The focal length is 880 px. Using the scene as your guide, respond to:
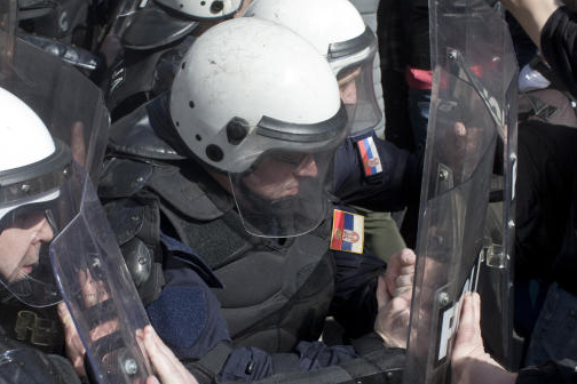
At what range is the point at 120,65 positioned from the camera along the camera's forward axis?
369 centimetres

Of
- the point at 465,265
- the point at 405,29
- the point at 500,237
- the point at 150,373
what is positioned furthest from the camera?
the point at 405,29

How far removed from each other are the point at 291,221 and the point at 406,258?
35 centimetres

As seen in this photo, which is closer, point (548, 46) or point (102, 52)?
point (548, 46)

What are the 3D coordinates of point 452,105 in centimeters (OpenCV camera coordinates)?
(35, -19, 192)

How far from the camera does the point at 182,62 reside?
2600 millimetres

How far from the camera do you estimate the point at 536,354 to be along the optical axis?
11.3 ft

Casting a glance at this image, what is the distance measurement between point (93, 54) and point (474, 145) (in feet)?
7.75

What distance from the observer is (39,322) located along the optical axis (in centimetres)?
207

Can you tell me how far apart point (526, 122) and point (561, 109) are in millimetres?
183

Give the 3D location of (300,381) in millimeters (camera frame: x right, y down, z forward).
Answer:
(30, 480, 2201)

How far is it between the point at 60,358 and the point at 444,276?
0.82 m

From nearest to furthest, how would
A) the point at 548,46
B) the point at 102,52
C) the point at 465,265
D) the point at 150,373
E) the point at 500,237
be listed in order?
the point at 150,373
the point at 465,265
the point at 500,237
the point at 548,46
the point at 102,52

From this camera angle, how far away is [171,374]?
1.69 meters

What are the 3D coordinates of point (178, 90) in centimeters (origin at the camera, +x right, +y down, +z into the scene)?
(-32, -30, 256)

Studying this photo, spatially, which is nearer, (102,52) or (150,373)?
(150,373)

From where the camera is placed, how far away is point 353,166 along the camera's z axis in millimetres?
3169

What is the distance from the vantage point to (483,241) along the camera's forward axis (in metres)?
2.26

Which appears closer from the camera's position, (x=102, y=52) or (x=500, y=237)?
(x=500, y=237)

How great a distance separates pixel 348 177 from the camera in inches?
124

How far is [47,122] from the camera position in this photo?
2.15m

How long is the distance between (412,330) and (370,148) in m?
1.50

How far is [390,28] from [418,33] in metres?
0.22
